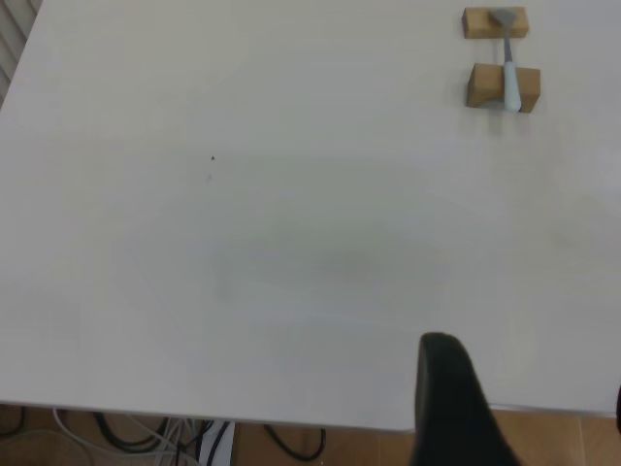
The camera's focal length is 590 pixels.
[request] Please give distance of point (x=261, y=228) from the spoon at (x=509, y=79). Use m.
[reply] Approx. 0.263 meters
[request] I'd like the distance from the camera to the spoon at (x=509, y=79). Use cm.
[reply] Approx. 54.5 centimeters
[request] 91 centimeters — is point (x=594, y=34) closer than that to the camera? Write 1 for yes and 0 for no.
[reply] 1
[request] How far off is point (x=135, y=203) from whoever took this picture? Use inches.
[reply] Approx. 21.2 inches
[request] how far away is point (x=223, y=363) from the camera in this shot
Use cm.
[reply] Approx. 47.3 centimeters
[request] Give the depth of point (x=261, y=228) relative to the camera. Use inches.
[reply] Approx. 20.7 inches
